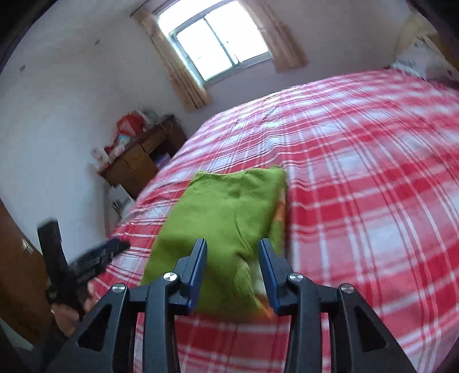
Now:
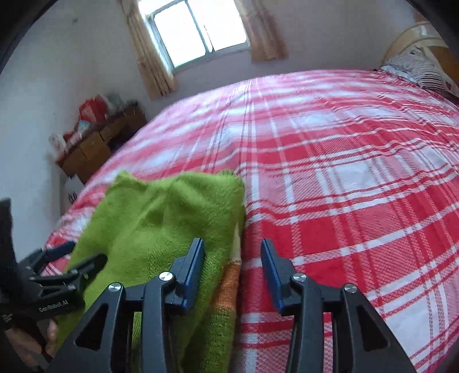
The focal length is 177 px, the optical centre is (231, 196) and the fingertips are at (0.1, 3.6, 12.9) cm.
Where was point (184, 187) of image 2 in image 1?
[252, 178]
